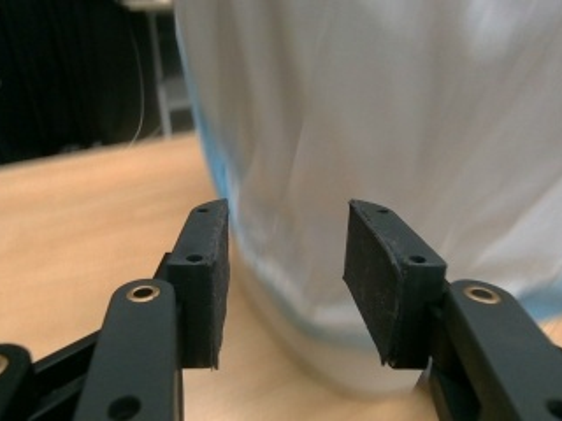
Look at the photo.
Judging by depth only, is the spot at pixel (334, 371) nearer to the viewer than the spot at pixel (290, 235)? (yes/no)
No.
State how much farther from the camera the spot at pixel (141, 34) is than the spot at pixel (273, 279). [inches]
Looks like 59.2 inches.
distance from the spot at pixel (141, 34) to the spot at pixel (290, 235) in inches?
My estimate is 72.6 inches.
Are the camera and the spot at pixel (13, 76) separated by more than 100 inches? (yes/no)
No.
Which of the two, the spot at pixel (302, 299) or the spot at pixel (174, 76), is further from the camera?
The spot at pixel (174, 76).
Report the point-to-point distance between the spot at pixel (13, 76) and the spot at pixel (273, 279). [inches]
I get 73.5 inches.
